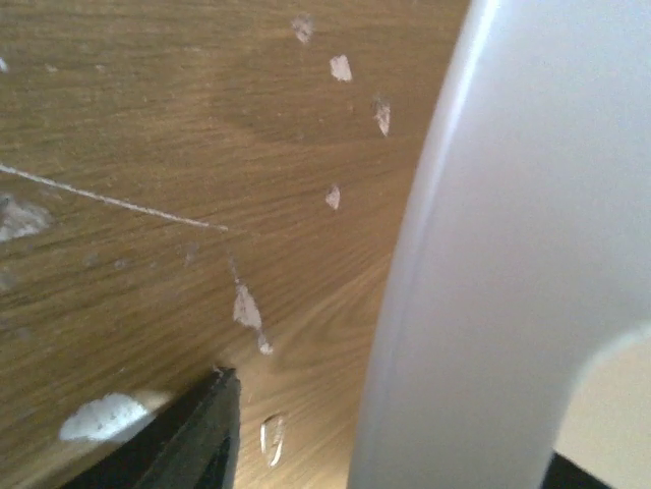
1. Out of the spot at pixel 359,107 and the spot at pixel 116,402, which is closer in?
The spot at pixel 116,402
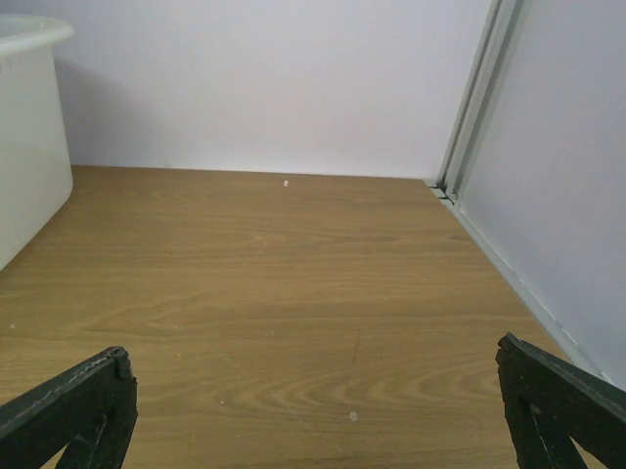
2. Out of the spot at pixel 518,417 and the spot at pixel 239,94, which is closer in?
The spot at pixel 518,417
